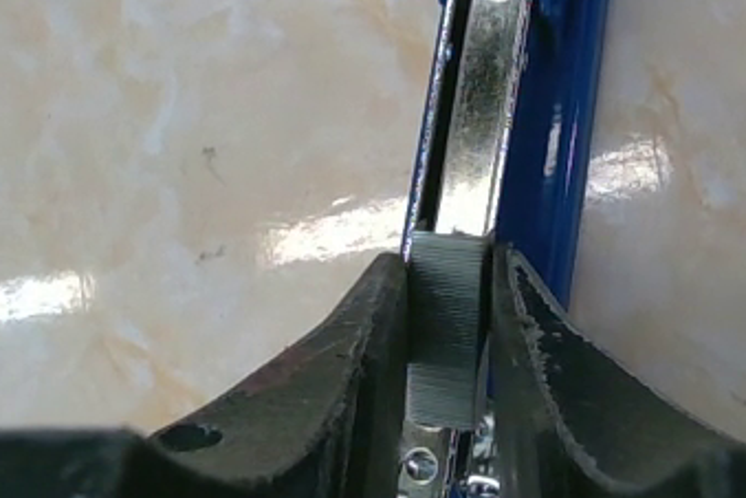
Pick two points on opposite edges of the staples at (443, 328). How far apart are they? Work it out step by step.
Physical span ≈ 3.5 cm
Edges: (437, 429), (450, 235)
Span in the image = √((450 − 437)² + (429 − 235)²) = 194 px
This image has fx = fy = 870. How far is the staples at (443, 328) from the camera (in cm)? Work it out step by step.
Distance from the camera = focal length × physical span / span in the image = 870 × 3.5 / 194 = 15.7 cm
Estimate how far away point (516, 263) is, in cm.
13.6
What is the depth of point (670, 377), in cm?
17.1
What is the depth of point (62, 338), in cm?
20.9
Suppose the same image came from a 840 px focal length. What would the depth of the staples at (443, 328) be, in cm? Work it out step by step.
Distance from the camera = focal length × physical span / span in the image = 840 × 3.5 / 194 = 15.2 cm
